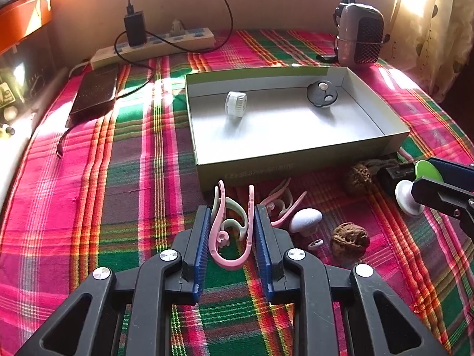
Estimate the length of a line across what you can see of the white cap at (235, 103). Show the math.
Real size ≈ 2.9 cm
Edges: (234, 118), (237, 92)
Apparent size = sqrt((237 - 234)^2 + (118 - 92)^2) = 26 px
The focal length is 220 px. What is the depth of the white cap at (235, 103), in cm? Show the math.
Depth = focal length * real size / apparent size = 220 * 2.9 / 26 = 24.5 cm
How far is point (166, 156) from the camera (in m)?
0.21
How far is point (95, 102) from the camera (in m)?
0.26
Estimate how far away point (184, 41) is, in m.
0.38
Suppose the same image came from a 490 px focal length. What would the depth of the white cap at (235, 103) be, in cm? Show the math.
Depth = focal length * real size / apparent size = 490 * 2.9 / 26 = 54.7 cm
